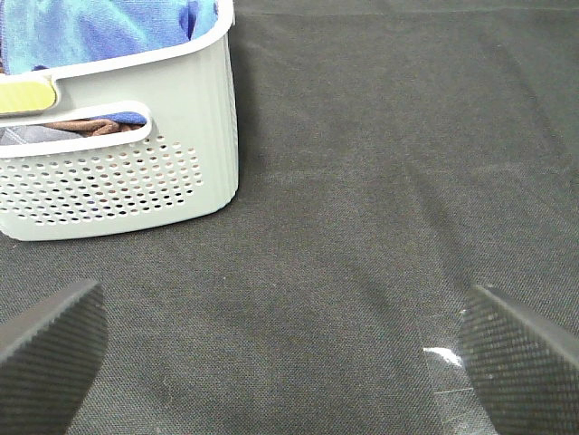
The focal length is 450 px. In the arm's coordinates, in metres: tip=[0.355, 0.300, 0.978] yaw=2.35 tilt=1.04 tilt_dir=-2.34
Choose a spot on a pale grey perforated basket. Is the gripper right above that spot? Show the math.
Pale grey perforated basket: at (136, 182)
Spot straight below the gripper: below the image
Offset right in the image ≈ -0.129 m
Offset up in the image ≈ 0.195 m
Image right, in the arm's axes = (cos(yaw), sin(yaw)) = (cos(2.35), sin(2.35)) = (-0.703, 0.711)
Image up, in the arm's axes = (-sin(yaw), cos(yaw)) = (-0.711, -0.703)
Move = offset right · image right + offset up · image up = -0.129 · (-0.703, 0.711) + 0.195 · (-0.711, -0.703) = (-0.048, -0.229) m
New position = tip + move = (0.355, 0.300) + (-0.048, -0.229) = (0.307, 0.071) m
Distance to move = √((-0.048)² + (-0.229)²) = 0.234 m
Lined up (within 0.02 m)? 0.234 ≥ 0.02, so no
